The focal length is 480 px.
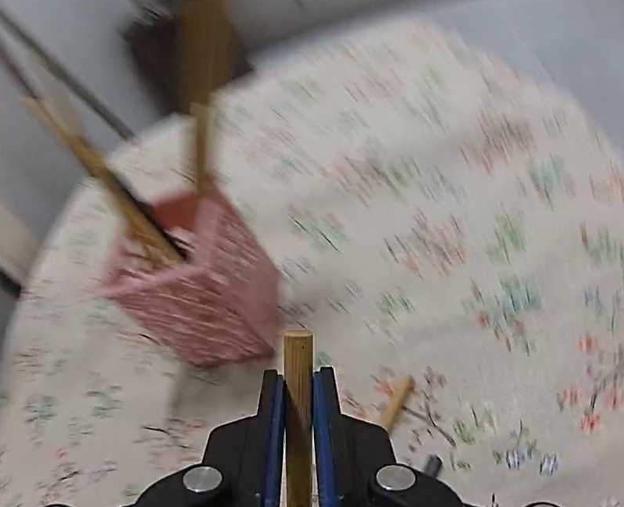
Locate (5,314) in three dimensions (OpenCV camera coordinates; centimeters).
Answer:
(-39.2, 7.6, 52.5)

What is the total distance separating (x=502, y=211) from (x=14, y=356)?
1.567ft

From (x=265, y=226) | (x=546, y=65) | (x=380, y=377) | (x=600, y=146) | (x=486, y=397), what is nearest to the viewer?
(x=486, y=397)

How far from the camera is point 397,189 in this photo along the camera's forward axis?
1.190 feet

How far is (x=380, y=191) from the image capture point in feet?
1.206

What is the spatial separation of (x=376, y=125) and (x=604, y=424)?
30.3 centimetres

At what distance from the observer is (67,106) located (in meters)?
0.836

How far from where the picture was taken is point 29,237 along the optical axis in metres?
0.563

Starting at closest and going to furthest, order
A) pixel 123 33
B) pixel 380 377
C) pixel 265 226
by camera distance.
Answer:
pixel 380 377 < pixel 265 226 < pixel 123 33

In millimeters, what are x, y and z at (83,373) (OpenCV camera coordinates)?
(-197, 103, 375)

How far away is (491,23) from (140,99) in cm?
86.0

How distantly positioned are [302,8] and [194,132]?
1.071 m

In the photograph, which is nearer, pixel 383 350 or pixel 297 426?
pixel 297 426

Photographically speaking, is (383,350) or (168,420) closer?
(383,350)

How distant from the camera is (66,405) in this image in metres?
0.359

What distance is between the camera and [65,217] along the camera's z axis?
567 millimetres

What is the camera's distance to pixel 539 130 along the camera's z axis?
1.117 feet

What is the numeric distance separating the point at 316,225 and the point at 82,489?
0.901 feet

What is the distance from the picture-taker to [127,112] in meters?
1.036

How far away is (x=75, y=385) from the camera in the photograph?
369 mm

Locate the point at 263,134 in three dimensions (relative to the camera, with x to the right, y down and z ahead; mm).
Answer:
(-48, -120, 473)

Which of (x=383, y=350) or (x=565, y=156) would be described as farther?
(x=565, y=156)

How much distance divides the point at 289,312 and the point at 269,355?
3.4 cm
